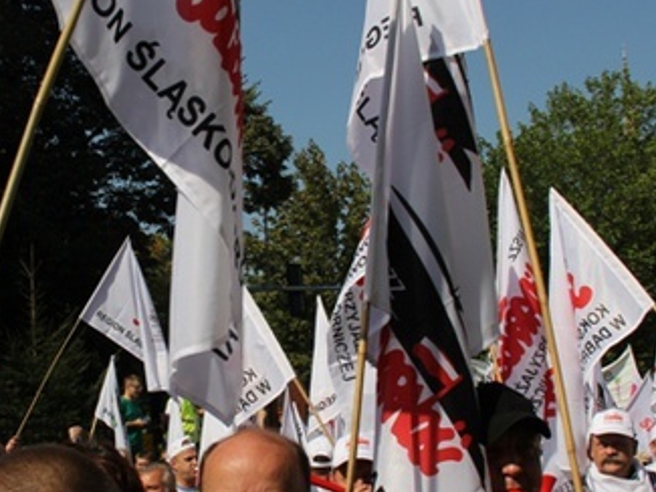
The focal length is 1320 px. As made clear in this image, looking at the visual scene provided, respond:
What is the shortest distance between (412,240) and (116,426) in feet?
37.2

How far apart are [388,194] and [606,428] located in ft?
15.9

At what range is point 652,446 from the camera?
44.5ft

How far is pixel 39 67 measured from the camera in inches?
1333

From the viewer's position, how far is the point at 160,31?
3.91 metres

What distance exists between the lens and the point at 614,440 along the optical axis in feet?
27.4

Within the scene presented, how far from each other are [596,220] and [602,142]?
3.39 meters

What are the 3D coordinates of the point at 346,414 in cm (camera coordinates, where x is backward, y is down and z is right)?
(-934, 119, 13)

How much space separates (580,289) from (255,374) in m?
2.55

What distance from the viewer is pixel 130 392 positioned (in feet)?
52.9

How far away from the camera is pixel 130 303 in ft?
38.9

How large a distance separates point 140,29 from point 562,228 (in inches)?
247

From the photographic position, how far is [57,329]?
93.1ft

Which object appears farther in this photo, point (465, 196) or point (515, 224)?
point (515, 224)

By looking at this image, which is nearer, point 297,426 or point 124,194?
point 297,426

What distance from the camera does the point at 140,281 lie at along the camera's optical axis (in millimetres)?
11580

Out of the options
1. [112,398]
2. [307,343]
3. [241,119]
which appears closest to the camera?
[241,119]

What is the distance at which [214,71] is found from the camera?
157 inches

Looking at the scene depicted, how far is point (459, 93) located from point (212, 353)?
1.28m

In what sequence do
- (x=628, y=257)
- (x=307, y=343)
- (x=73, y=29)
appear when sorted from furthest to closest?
1. (x=628, y=257)
2. (x=307, y=343)
3. (x=73, y=29)

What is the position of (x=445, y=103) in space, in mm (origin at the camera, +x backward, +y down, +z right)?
(-4523, -477, 390)

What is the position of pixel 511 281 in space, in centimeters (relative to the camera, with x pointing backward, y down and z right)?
(-705, 19, 96)

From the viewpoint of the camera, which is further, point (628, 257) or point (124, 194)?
point (628, 257)
